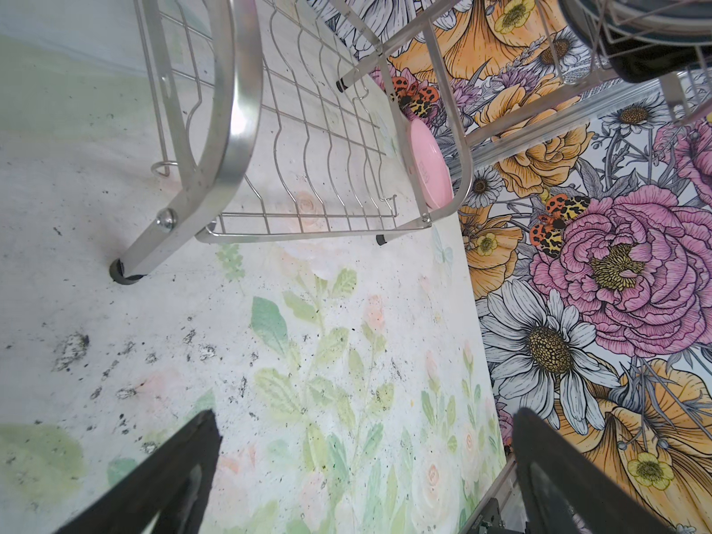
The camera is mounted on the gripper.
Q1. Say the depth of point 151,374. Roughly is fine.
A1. approximately 19 centimeters

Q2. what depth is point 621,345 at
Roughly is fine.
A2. approximately 62 centimeters

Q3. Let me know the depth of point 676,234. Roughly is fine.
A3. approximately 59 centimeters

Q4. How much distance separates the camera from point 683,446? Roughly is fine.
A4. approximately 55 centimeters

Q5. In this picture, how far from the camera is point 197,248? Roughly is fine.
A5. approximately 23 centimeters

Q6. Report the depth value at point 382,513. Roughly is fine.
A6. approximately 32 centimeters

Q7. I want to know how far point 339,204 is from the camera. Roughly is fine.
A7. approximately 38 centimeters

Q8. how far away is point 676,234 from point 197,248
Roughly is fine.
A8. approximately 86 centimeters

